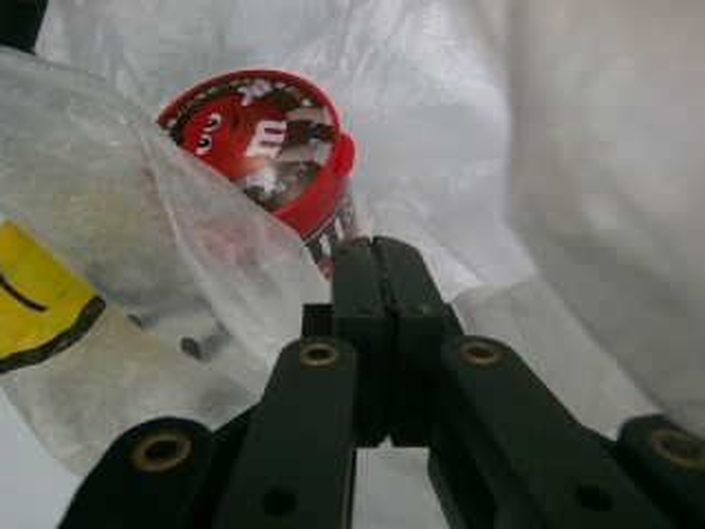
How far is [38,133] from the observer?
0.360 ft

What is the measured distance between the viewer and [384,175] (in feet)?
0.74

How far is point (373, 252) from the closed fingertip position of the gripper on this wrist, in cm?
1.4

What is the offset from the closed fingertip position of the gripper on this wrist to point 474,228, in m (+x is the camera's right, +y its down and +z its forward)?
(0.047, -0.022, 0.099)

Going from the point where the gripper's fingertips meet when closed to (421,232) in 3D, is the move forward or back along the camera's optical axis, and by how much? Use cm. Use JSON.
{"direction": "forward", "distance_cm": 10.0}

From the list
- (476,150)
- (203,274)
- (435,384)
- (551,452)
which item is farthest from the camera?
(476,150)

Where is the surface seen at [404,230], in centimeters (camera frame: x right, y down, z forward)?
(2.3, -1.5, 21.4)

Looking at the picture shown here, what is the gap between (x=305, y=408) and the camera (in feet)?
0.20

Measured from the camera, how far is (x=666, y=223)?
205 millimetres

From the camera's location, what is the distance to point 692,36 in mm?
257

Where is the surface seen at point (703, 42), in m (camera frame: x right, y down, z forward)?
(0.185, -0.117, 0.254)

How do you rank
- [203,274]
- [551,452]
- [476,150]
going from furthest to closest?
[476,150], [203,274], [551,452]

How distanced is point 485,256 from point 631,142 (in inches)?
3.72

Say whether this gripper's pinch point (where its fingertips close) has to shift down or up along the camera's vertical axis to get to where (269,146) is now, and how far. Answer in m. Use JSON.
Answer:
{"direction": "up", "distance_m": 0.042}

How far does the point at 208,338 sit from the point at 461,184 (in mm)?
152

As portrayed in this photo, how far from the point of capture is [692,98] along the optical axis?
9.30 inches

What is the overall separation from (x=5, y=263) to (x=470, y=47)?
24.2 cm

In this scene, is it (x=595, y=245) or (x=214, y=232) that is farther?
(x=595, y=245)

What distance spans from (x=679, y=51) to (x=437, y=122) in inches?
5.33

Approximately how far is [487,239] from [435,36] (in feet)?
0.40

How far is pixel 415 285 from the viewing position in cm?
8.7

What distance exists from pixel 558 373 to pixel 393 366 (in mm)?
118

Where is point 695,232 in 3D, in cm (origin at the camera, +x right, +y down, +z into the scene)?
(14.3, -1.3, 20.1)

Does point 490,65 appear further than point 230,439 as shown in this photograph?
Yes

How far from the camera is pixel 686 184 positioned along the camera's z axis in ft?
0.70

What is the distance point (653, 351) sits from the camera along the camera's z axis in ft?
0.60
